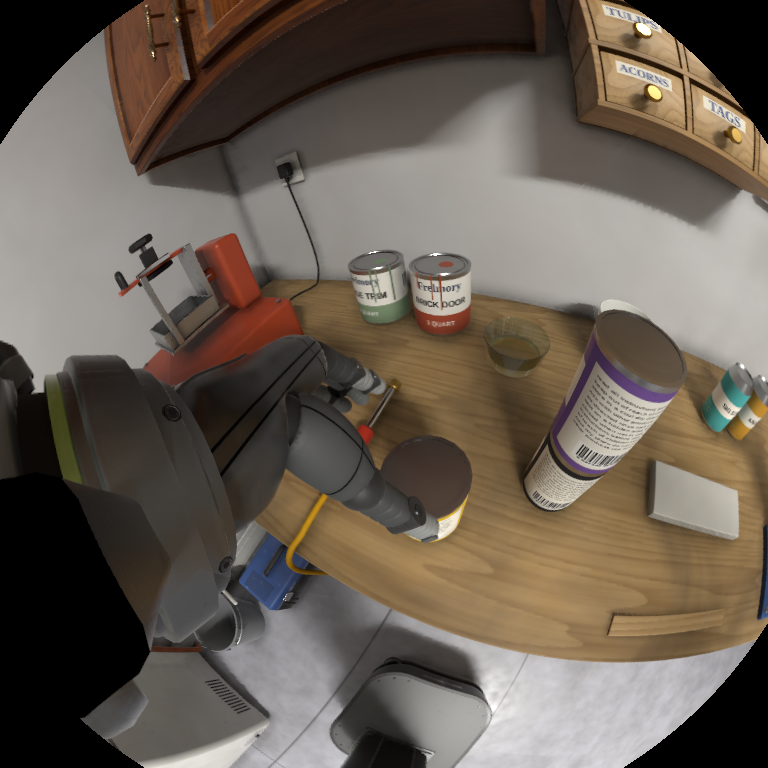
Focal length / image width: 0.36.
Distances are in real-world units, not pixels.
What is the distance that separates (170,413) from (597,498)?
15.29 inches

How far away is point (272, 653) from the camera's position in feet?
2.30

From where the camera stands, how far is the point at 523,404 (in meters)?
0.36

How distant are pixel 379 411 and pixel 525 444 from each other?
20.5cm

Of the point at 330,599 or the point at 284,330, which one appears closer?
the point at 284,330

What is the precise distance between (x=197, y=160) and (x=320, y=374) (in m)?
0.91

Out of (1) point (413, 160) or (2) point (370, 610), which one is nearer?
(1) point (413, 160)

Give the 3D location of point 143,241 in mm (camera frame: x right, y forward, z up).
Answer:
(-408, 288, 242)

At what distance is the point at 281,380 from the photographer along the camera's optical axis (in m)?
0.08

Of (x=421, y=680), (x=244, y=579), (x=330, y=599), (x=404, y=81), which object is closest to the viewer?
(x=404, y=81)

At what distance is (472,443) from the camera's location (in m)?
0.34

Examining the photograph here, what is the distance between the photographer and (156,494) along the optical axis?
1.04 inches

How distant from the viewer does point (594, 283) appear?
16.00 inches

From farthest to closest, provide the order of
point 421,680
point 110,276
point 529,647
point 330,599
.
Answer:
point 330,599 > point 421,680 > point 110,276 > point 529,647

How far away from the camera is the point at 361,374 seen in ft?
0.49

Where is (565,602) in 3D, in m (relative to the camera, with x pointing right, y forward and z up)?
(0.192, 0.176, -0.231)

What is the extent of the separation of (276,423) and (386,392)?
33.8 cm

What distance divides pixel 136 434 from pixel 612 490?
0.41 metres

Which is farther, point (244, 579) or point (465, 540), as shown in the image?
point (244, 579)

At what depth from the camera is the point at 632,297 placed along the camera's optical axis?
0.37 m

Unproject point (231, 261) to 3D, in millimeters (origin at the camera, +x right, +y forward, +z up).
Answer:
(-296, 436, 238)

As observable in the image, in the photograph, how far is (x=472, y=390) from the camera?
39.5 centimetres

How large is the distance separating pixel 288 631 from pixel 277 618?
0.08m
